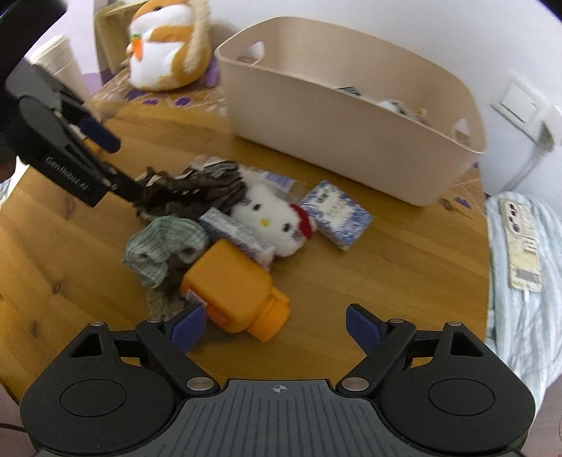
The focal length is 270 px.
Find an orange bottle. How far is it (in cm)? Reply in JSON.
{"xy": [241, 298], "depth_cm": 19.5}
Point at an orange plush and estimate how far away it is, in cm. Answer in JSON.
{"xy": [168, 50], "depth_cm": 28.5}
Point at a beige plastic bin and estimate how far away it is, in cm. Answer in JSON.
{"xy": [285, 103], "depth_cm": 23.8}
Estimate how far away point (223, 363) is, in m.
0.21
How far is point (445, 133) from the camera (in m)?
0.30
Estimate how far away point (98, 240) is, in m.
0.26
